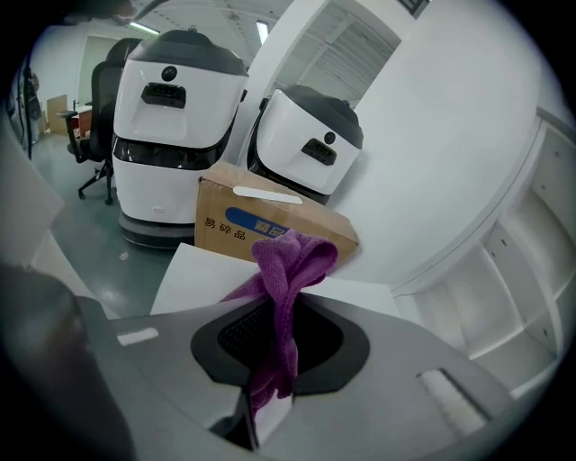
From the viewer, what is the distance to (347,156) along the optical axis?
58.9 cm

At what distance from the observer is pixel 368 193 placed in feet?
2.117

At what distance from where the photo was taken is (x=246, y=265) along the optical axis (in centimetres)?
13.4

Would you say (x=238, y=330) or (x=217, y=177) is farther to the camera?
(x=217, y=177)

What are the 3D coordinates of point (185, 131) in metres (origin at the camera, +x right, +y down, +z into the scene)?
(-0.360, -0.338, 0.364)

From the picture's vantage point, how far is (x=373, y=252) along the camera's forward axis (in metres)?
0.526

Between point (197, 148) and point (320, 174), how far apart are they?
551 millimetres

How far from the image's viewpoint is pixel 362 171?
729 mm

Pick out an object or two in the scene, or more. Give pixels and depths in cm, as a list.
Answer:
- purple cloth (288, 271): 10.0 cm

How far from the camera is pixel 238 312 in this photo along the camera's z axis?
6.8cm

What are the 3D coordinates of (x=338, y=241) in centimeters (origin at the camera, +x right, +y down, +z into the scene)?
(19.5, 5.8, 48.3)

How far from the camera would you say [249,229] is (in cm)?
43.3

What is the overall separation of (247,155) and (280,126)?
0.218 m

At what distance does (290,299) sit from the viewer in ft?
0.300

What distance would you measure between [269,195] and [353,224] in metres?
0.507

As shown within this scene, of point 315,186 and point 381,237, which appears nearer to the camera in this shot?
point 381,237

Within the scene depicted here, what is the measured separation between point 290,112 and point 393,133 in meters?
0.584

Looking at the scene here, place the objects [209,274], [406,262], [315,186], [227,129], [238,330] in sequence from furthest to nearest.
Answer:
1. [315,186]
2. [227,129]
3. [406,262]
4. [209,274]
5. [238,330]
